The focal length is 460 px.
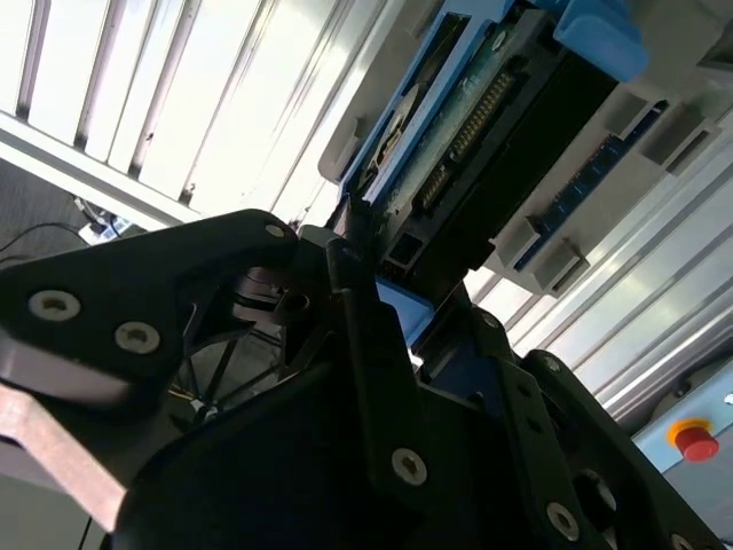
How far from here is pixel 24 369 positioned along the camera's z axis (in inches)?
2.37

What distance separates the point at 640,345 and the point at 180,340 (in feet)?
1.401

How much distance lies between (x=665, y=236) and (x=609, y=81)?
11.84 inches

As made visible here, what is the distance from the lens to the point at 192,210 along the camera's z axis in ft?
1.138

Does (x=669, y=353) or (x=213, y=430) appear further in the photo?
(x=669, y=353)

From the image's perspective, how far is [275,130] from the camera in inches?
12.32

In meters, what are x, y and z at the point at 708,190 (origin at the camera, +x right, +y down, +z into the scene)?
(0.246, -0.059, 0.322)

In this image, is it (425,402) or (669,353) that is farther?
(669,353)

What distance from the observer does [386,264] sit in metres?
0.123

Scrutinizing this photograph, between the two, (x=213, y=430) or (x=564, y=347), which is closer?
(x=213, y=430)

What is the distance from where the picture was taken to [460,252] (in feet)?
0.394

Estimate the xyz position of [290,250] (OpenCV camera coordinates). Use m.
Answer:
(-0.017, -0.005, 0.107)

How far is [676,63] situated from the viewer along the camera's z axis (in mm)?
263

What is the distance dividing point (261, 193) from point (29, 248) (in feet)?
4.481

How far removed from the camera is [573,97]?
0.328ft

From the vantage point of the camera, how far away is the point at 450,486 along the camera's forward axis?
7.3 cm

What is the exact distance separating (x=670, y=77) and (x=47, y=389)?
330 mm

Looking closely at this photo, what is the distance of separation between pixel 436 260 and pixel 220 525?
0.275 ft

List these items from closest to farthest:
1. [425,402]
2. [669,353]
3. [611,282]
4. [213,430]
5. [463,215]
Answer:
[213,430] → [425,402] → [463,215] → [611,282] → [669,353]

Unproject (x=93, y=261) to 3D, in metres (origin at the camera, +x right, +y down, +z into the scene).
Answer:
(-0.045, -0.002, 0.075)

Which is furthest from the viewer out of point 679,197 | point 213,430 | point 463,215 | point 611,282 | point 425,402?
point 611,282

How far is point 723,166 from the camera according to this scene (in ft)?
1.025

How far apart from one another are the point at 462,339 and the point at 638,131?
0.230 meters
